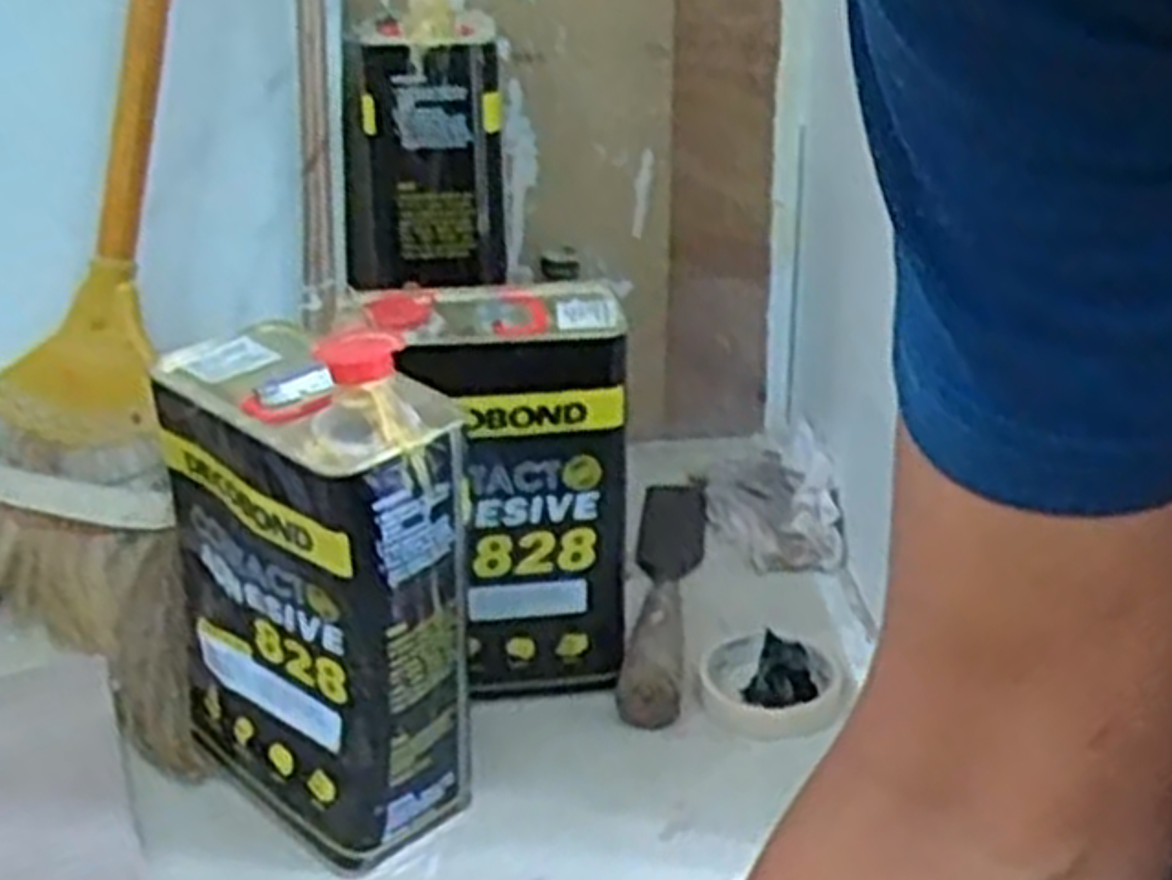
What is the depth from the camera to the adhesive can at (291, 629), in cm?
76.3
